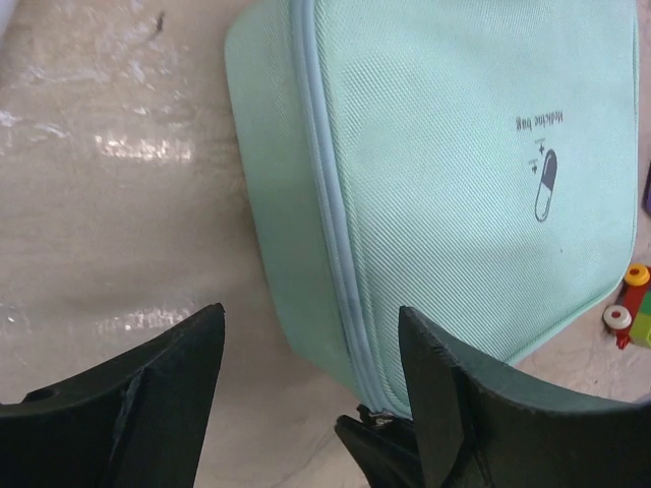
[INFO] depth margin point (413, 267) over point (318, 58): 3 cm
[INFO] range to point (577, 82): 23 cm
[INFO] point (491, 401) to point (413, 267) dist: 11 cm
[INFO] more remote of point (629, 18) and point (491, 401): point (629, 18)
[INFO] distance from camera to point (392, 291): 17 cm
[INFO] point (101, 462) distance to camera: 7 cm
